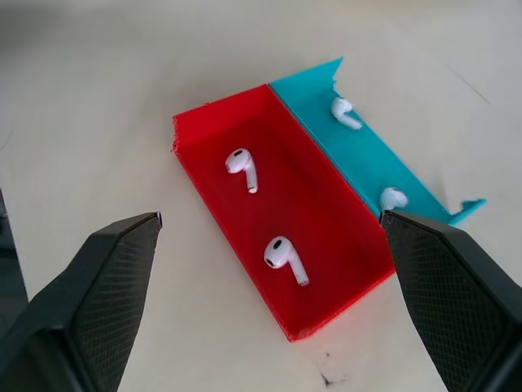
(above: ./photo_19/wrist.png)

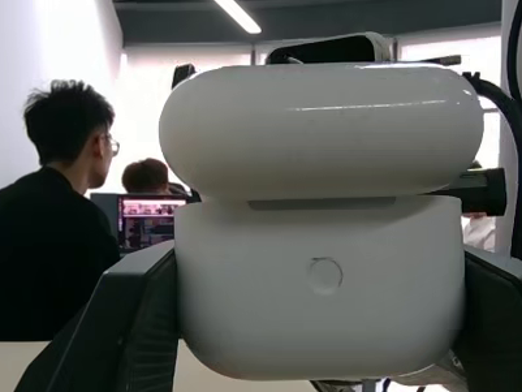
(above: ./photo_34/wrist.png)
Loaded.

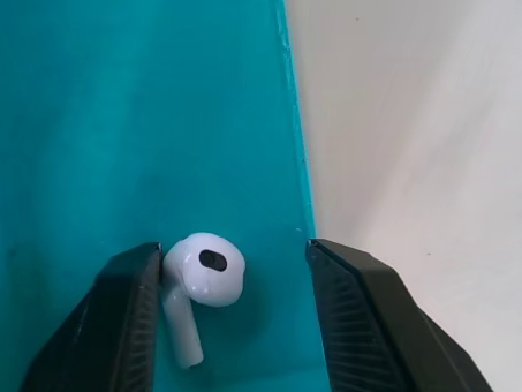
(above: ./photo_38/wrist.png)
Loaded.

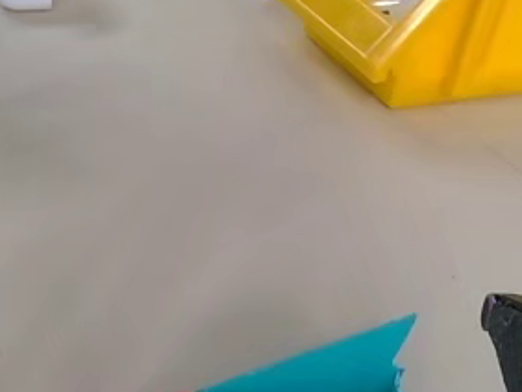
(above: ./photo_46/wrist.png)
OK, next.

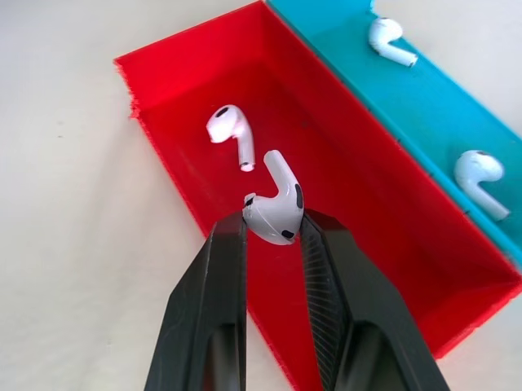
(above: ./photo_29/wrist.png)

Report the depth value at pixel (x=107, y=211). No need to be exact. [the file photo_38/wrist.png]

The camera is 10 centimeters from pixel (x=107, y=211).

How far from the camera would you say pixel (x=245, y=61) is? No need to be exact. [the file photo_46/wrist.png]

I'd estimate 42 centimeters.

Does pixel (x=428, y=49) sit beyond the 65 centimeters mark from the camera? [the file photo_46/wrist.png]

Nope.

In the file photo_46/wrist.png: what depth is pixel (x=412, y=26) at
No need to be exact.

I'd say 37 centimeters.

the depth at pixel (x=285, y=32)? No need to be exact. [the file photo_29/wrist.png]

Somewhere near 23 centimeters.

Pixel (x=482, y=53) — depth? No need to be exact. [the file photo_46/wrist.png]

It's 40 centimeters away.

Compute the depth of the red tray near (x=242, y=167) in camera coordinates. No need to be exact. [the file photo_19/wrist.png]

25 centimeters from the camera.

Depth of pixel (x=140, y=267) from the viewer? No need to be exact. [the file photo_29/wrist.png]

That's 22 centimeters.

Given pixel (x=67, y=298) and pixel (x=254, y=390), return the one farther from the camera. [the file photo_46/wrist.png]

Pixel (x=67, y=298) is farther.

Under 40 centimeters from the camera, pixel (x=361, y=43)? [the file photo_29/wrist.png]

Yep.

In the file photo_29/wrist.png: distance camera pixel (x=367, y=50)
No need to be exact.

The depth is 30 centimeters.

